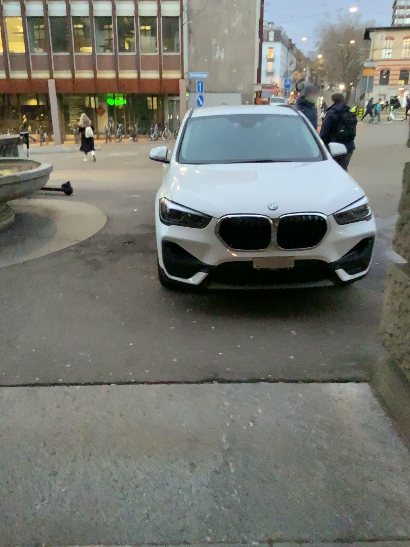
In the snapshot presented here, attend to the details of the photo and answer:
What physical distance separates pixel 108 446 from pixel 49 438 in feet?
0.99

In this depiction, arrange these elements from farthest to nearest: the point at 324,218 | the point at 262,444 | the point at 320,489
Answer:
the point at 324,218, the point at 262,444, the point at 320,489

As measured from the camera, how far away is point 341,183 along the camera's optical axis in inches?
145

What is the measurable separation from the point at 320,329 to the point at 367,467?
140 centimetres

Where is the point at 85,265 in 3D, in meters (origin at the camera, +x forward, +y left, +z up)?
(4.67, 1.22, 0.03)

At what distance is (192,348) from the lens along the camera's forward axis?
302cm

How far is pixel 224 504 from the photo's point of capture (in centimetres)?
178

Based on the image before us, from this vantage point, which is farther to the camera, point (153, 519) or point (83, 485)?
point (83, 485)

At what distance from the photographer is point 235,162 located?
14.2 ft

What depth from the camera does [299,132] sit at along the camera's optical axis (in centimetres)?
475

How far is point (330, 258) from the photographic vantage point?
3.38 m

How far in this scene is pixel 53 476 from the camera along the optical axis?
1.91 metres

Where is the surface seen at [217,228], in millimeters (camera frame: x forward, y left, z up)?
(3479, -105, 297)

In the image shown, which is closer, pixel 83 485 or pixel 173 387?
pixel 83 485

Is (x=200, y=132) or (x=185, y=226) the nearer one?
(x=185, y=226)

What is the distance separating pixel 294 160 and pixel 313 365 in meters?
2.26

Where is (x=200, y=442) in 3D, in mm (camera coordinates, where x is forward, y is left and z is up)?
(2127, 16, -817)

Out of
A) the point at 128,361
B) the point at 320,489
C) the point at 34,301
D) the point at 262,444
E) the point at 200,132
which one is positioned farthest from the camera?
the point at 200,132

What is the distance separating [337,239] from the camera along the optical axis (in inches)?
136

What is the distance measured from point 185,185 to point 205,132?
1267 millimetres

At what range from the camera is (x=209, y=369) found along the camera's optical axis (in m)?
2.76

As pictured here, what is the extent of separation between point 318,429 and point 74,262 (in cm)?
326

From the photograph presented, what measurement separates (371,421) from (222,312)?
5.02 ft
